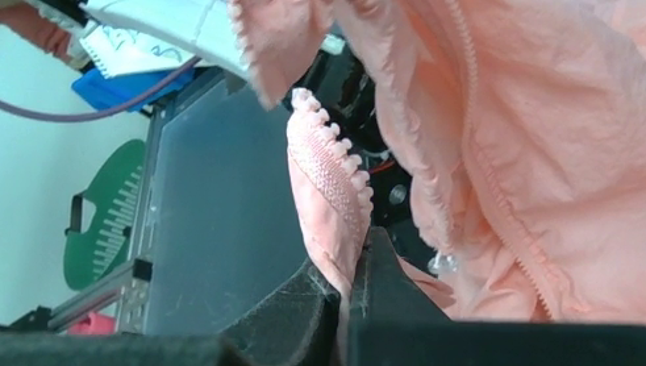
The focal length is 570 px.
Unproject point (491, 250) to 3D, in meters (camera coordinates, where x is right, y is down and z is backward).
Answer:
(0.074, 0.030, -0.244)

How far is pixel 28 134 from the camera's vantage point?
7.930 ft

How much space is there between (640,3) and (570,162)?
10.06 inches

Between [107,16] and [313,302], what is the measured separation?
0.48m

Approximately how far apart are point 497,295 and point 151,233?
735mm

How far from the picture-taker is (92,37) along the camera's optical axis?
2.756 feet

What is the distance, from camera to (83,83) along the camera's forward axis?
3.195 ft

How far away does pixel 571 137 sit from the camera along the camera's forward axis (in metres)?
0.21

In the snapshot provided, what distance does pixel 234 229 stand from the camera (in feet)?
2.42

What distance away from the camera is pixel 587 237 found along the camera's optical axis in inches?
9.72

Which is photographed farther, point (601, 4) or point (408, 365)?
point (601, 4)

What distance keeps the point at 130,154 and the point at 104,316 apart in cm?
55.0

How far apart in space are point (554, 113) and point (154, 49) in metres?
0.73

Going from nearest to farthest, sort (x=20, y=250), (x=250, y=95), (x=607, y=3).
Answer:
(x=607, y=3) < (x=250, y=95) < (x=20, y=250)

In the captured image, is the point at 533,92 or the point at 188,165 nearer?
the point at 533,92

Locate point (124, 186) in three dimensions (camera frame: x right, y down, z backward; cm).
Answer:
(-46.2, 0.7, -139.8)

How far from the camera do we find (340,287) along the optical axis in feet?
0.33

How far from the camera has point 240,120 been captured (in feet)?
2.75

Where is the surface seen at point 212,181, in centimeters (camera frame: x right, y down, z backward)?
(-15.3, -0.3, -82.9)

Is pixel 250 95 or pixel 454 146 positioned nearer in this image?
pixel 454 146

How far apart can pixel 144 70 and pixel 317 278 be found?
79.8 centimetres

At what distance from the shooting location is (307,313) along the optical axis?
0.09 m

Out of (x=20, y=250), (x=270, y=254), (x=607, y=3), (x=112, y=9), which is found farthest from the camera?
(x=20, y=250)
